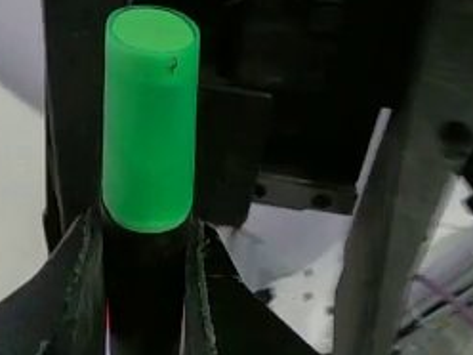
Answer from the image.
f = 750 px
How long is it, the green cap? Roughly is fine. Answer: 4 centimeters.
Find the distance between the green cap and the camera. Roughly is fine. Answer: 12 centimeters.
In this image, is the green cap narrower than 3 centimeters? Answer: Yes.
